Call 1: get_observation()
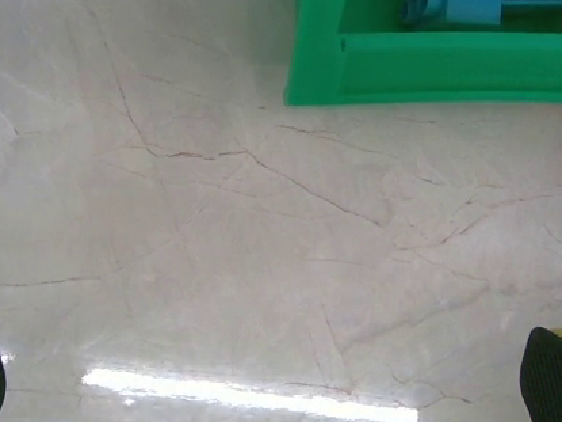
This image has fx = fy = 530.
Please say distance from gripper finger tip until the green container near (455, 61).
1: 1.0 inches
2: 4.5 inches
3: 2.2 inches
2

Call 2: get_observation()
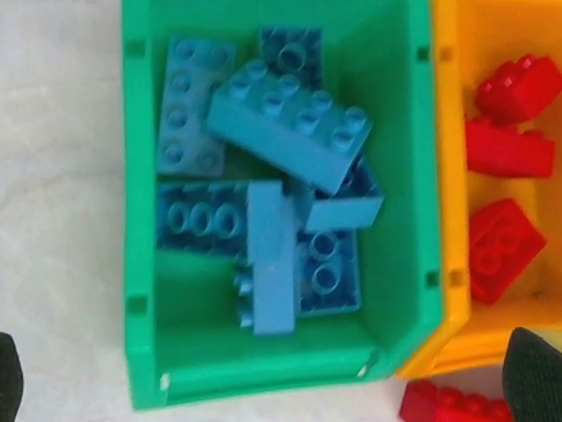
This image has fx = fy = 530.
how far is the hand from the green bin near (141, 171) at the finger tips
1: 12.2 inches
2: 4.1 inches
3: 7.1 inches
2

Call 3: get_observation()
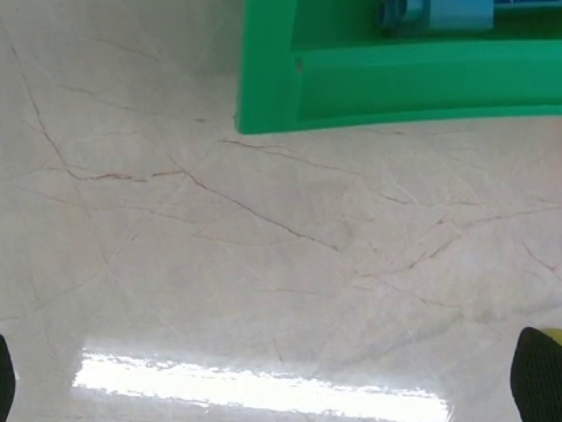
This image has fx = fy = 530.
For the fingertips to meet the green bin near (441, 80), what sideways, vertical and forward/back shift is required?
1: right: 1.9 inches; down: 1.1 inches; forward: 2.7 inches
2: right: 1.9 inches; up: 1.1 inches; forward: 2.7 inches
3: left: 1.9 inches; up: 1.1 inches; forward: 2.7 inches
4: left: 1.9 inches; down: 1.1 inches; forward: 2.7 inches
2

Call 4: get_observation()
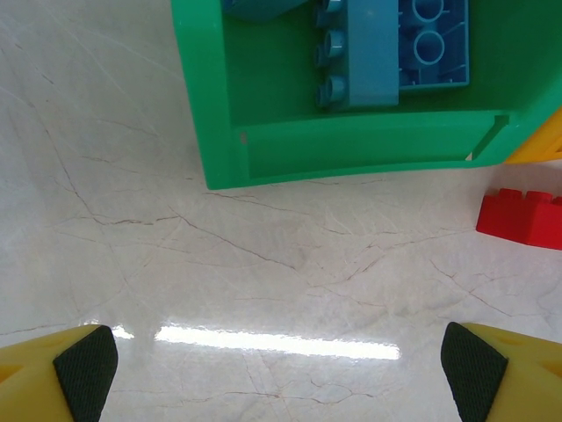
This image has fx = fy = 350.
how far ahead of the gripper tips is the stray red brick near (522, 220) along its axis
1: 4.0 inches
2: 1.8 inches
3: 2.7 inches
3

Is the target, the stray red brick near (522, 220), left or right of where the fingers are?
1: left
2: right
2

